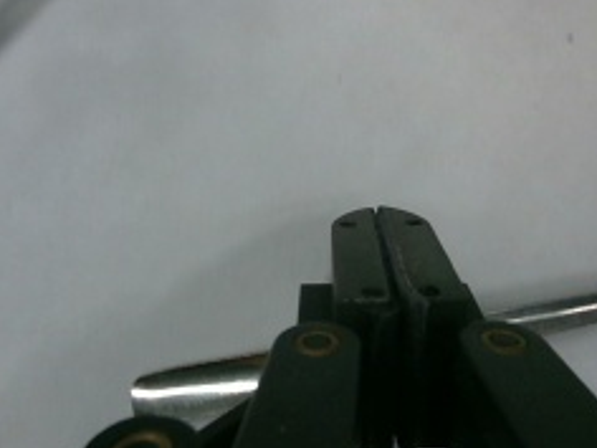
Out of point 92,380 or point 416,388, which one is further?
point 92,380

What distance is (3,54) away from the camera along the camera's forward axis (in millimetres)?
118

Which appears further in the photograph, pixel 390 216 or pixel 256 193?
pixel 256 193

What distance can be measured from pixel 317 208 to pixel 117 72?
0.051m

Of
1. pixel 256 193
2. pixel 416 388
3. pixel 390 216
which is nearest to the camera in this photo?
pixel 416 388

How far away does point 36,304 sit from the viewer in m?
0.110

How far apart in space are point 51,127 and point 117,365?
0.165ft

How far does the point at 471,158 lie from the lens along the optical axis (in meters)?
0.116

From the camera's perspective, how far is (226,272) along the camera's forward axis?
112 millimetres

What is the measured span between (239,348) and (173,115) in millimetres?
50

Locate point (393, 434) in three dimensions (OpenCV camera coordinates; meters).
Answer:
(0.013, 0.029, 0.076)

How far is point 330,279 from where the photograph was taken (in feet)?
0.363

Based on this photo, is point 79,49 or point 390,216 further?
point 79,49

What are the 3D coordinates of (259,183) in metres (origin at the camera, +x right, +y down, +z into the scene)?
(-0.008, -0.008, 0.115)

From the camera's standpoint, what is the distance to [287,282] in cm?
11.2

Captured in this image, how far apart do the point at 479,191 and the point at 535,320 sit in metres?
0.029

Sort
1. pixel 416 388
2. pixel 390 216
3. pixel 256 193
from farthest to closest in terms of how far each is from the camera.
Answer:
pixel 256 193
pixel 390 216
pixel 416 388

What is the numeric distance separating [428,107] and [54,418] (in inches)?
3.85

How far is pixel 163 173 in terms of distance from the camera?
0.376 feet

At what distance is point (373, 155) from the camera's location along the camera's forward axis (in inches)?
4.56

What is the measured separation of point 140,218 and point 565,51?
0.328 feet

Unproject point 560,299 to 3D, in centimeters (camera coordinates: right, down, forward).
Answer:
(5.5, 1.6, 11.2)

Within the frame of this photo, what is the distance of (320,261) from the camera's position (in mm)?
113
